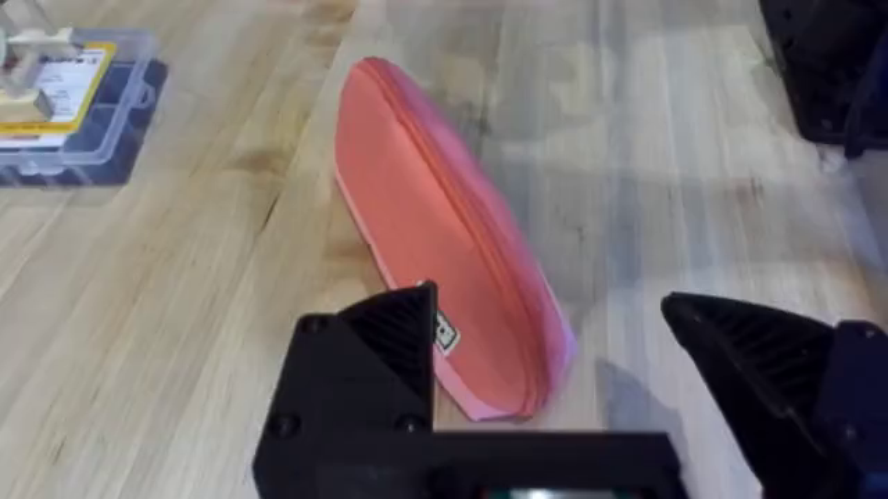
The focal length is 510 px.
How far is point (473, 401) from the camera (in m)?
0.255
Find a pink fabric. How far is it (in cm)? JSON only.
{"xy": [426, 205], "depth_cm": 24.2}
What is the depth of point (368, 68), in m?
0.283
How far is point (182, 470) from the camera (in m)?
0.262
